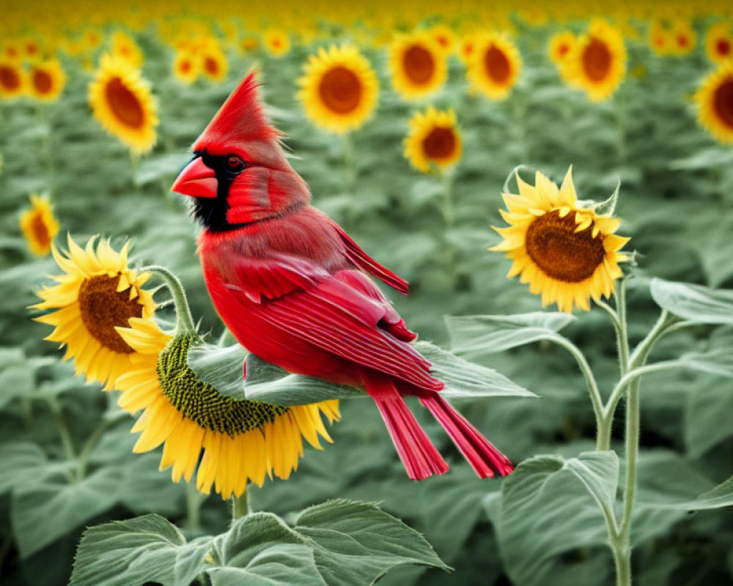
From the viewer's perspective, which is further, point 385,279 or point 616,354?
point 616,354

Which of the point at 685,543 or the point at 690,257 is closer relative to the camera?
the point at 685,543

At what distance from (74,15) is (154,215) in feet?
13.9

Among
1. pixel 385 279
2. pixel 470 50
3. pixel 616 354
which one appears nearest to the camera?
pixel 385 279

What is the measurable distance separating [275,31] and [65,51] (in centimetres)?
116

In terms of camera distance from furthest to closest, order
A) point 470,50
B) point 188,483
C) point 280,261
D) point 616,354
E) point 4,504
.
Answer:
point 470,50
point 616,354
point 4,504
point 188,483
point 280,261

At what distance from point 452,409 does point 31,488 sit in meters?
1.03

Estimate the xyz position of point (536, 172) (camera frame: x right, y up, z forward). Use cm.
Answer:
(14, 10, 61)

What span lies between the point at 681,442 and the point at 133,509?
1082 mm

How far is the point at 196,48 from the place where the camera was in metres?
2.76

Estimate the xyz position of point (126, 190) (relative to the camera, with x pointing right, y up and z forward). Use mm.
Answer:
(-880, 375, 2633)

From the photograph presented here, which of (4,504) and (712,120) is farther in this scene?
(712,120)

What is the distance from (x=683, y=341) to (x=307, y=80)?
3.58 ft

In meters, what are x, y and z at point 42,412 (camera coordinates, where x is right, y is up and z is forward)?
(-0.77, -0.28, 1.71)

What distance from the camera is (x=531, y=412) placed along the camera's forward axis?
154 centimetres

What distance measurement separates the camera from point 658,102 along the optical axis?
3027 millimetres

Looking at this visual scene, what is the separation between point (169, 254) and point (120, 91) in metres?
0.38

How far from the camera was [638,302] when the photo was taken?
5.60 ft

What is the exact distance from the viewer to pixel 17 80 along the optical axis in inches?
104

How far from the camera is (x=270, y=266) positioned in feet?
1.28

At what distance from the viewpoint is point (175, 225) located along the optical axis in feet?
5.10

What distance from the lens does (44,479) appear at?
1267mm

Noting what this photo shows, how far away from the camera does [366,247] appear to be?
192cm
